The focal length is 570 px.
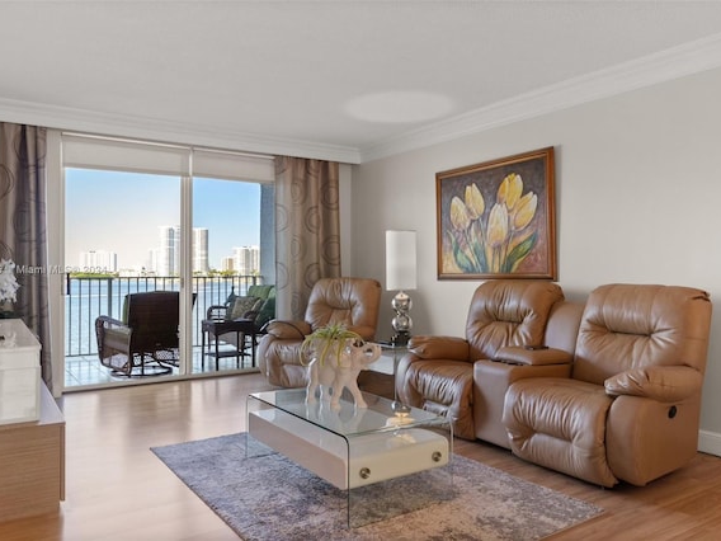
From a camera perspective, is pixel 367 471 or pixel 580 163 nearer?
pixel 367 471

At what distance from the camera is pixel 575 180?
4.28m

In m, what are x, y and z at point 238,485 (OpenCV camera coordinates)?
(-0.62, 1.09, 2.88)

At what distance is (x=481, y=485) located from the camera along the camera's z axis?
9.55ft

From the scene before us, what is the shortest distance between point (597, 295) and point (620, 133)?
1187mm

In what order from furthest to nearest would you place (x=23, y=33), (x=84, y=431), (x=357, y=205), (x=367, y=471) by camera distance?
(x=357, y=205)
(x=84, y=431)
(x=23, y=33)
(x=367, y=471)

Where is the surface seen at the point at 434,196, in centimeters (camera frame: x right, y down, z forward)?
(72, -72, 554)

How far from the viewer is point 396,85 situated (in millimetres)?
4248

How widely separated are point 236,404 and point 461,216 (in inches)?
100

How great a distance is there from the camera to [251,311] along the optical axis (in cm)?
618

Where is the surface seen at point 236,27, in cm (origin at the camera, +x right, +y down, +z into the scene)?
(-69, -136, 320)

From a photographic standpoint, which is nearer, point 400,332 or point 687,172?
point 687,172

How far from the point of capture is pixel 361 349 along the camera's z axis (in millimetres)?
3040

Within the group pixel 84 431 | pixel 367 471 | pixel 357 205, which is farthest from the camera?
pixel 357 205

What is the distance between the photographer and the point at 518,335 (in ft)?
13.3

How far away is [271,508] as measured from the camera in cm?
261

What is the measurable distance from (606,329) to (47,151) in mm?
4656

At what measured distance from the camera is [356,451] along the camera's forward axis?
2607 mm

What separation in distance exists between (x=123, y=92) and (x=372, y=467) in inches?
135

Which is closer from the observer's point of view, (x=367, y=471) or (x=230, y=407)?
(x=367, y=471)

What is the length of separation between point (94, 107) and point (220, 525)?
373cm

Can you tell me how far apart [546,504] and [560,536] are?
0.30 m

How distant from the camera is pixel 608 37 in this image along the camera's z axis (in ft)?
11.1
